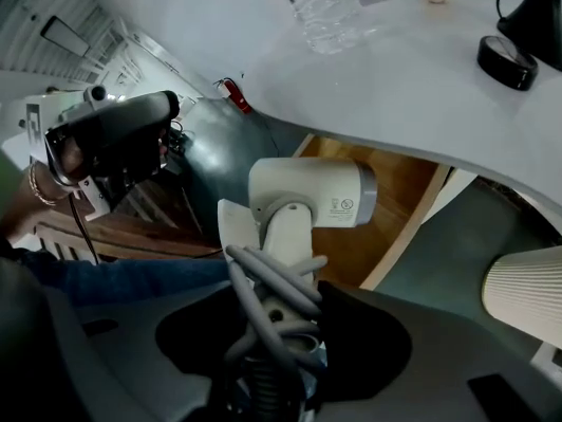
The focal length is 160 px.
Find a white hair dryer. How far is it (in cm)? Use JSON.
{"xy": [308, 198], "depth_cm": 12.9}
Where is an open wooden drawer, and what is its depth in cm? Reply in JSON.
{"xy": [398, 206], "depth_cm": 26.0}
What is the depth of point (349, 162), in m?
0.132
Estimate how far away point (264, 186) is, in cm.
12.9
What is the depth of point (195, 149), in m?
2.275
